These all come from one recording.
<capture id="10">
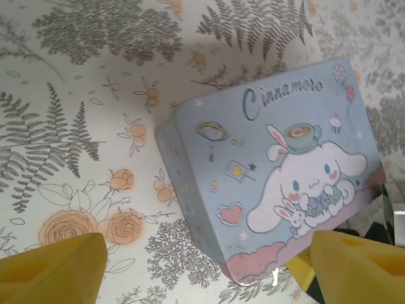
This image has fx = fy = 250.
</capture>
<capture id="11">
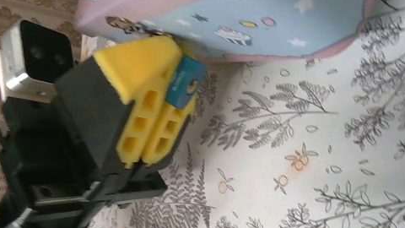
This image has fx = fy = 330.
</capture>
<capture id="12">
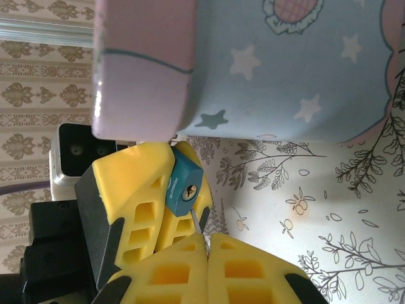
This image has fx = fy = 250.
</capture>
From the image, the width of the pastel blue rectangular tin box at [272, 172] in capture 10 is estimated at 13 cm.
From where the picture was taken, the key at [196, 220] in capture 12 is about 13 cm away.
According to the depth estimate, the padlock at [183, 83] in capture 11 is 16 cm from the camera.
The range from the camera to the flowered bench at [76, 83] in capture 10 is 20 cm.
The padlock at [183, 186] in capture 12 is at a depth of 11 cm.
